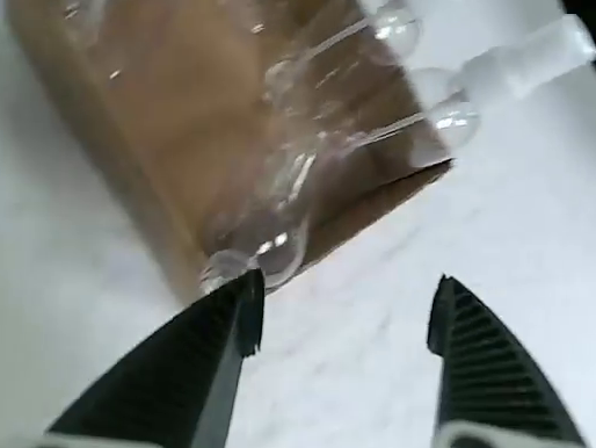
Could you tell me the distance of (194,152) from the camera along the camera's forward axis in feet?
0.86

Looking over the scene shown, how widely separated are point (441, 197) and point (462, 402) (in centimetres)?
24.6

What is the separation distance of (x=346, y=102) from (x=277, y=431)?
6.91 inches

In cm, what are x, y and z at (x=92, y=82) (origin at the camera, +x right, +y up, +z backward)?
(-7.5, 5.2, -19.4)

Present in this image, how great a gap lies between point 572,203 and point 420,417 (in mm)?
198

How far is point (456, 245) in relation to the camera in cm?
31.9

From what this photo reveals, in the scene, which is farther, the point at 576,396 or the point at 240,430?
the point at 576,396

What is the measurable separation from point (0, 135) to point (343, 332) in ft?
0.60

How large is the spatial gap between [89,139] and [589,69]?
38.6 cm

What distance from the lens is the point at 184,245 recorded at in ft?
0.66

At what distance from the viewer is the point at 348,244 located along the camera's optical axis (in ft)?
0.94

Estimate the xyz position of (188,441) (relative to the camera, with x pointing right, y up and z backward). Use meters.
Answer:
(-0.016, -0.033, -0.080)

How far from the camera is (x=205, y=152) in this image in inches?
10.43

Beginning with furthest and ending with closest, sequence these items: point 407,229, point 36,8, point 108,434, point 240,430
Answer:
point 407,229, point 240,430, point 36,8, point 108,434

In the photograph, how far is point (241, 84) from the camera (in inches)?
11.07

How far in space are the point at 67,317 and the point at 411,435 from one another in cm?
18.3

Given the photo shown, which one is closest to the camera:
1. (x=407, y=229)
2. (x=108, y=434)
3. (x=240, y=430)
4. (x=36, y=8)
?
(x=108, y=434)

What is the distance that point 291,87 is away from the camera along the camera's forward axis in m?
0.29

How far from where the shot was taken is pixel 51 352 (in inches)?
8.53

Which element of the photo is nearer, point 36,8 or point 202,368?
point 202,368

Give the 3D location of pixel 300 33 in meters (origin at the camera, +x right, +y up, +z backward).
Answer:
(0.002, 0.109, -0.297)

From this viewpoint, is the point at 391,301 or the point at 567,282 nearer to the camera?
the point at 391,301

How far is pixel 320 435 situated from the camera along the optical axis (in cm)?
26.0
